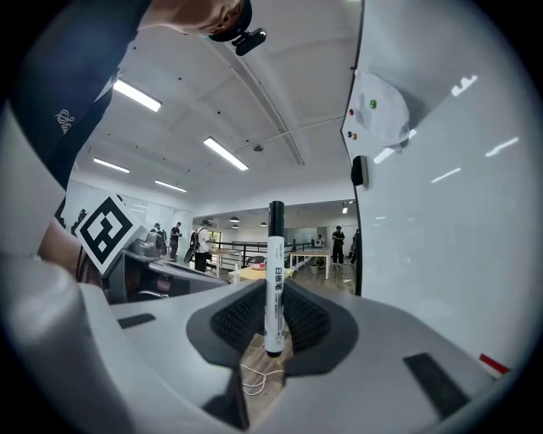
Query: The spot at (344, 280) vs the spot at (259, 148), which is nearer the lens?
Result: The spot at (259, 148).
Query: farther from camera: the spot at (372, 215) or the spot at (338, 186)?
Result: The spot at (338, 186).
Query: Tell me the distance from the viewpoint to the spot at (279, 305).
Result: Approx. 0.10 m.
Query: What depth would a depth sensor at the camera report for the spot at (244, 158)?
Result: Approx. 3.24 m.
